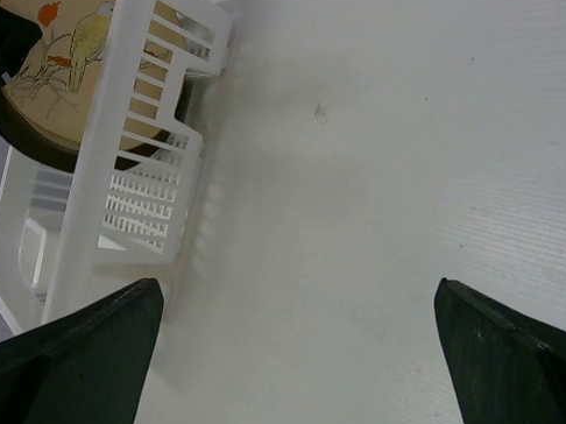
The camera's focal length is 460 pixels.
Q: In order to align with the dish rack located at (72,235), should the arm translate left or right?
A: left
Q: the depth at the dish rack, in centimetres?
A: 42.0 centimeters
